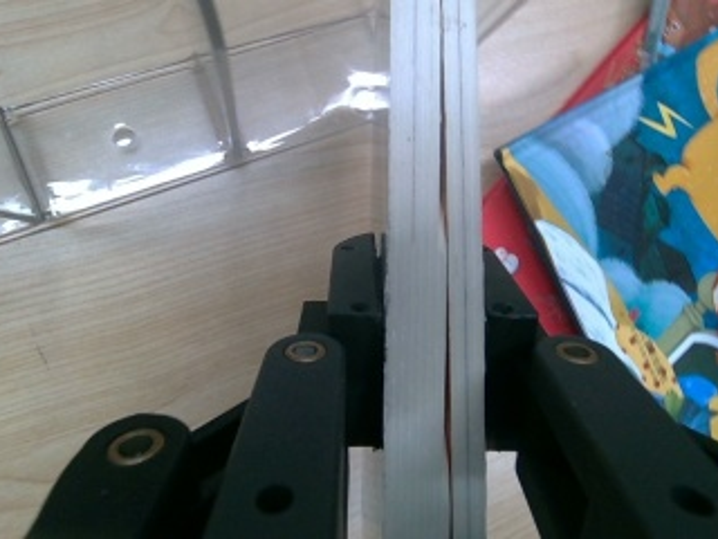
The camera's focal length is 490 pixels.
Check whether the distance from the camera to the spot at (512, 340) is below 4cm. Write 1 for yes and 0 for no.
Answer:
0
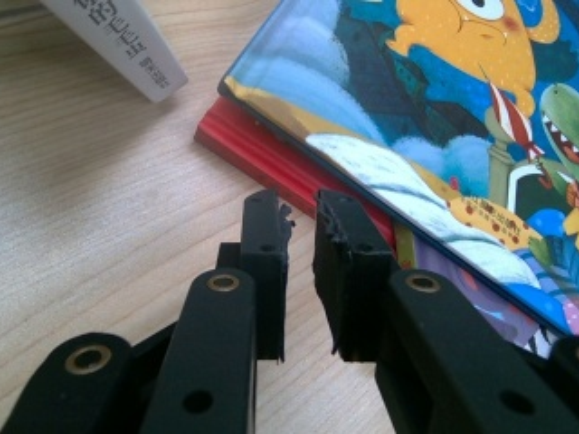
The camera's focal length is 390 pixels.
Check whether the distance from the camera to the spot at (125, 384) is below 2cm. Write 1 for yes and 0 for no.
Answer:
0
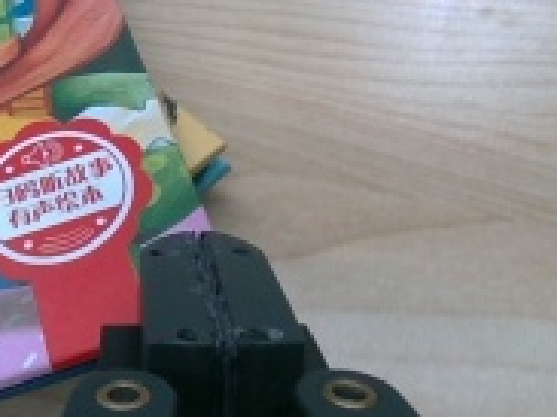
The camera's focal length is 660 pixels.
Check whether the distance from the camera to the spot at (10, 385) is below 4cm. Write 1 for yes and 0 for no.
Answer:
0
